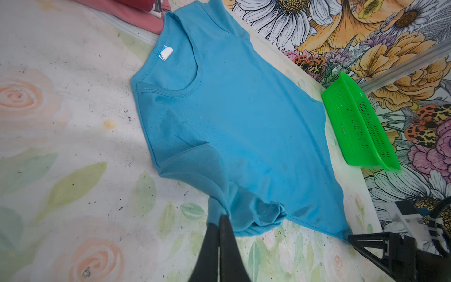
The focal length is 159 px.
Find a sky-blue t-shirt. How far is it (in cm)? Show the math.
Location: (243, 122)
Edge pixels: (153, 50), (338, 238)
Apparent size = sqrt((338 - 153)**2 + (238 - 50)**2) = 264 px
Actual size ~ 54.6 cm
Distance from the camera = focal length * actual size / apparent size = 159 * 54.6 / 264 = 32.9 cm
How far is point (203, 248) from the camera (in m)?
0.07
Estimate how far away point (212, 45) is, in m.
0.36
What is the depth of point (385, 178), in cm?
63.1
